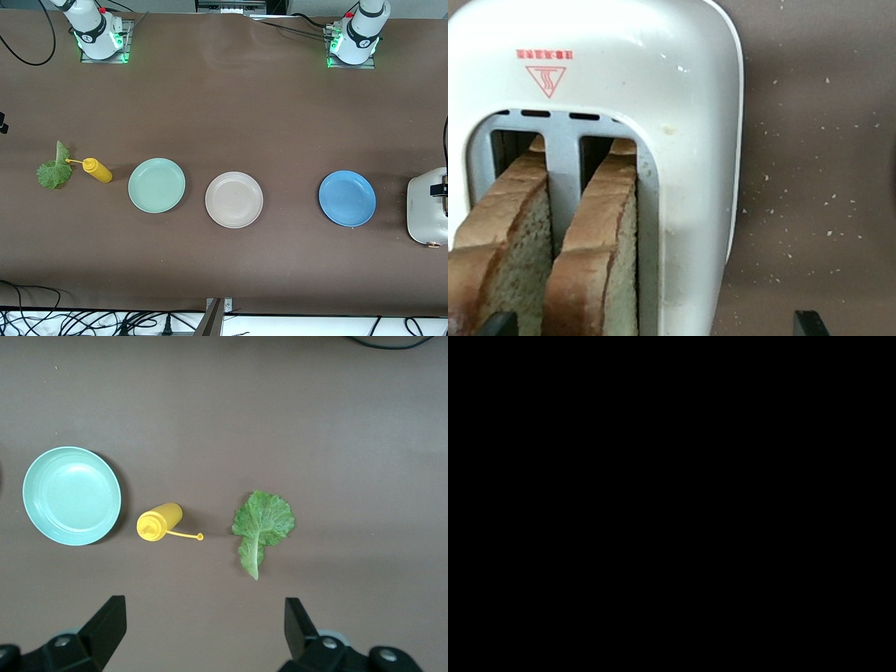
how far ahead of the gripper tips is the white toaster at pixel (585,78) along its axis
Close to 1.2 inches.

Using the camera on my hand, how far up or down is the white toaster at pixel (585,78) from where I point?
Move 3.4 inches up.

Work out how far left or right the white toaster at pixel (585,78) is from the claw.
1.2 inches to the left, more or less.

